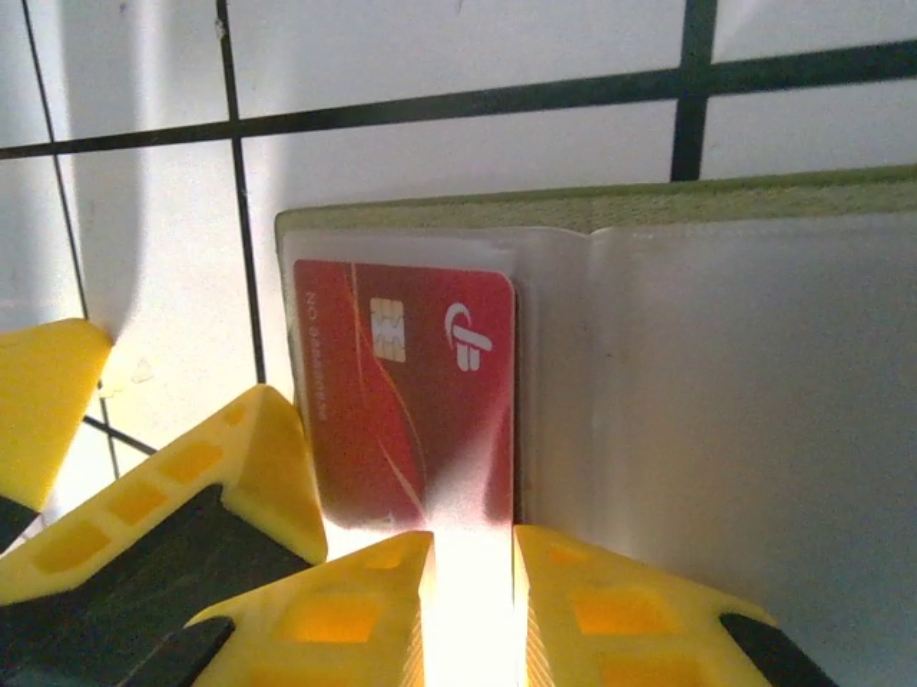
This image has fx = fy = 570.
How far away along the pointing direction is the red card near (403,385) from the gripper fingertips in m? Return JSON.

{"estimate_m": 0.02}

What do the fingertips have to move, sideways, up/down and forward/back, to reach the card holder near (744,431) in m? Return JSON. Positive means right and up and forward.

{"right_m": 0.04, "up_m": 0.03, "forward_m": 0.00}

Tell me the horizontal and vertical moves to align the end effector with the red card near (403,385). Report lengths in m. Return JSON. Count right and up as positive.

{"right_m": -0.01, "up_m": 0.02}

